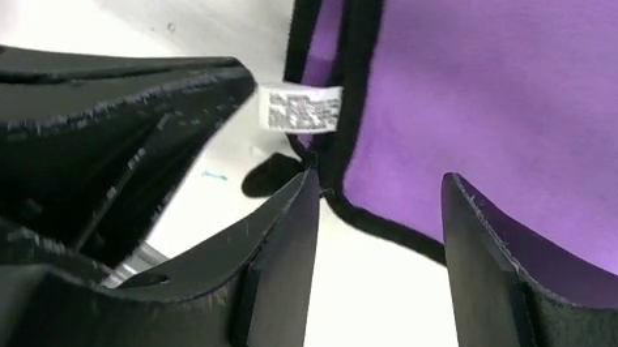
<question>What does the white tag at pixel (293, 108) measure across in centimetres?</question>
<answer>1.9 centimeters</answer>
<question>How long is the white tag at pixel (293, 108) from one end to the other in centimetres?</question>
<answer>3.0 centimeters</answer>
<question>closer to camera: the purple towel at pixel (549, 50) or the white tag at pixel (293, 108)?</question>
<answer>the purple towel</answer>
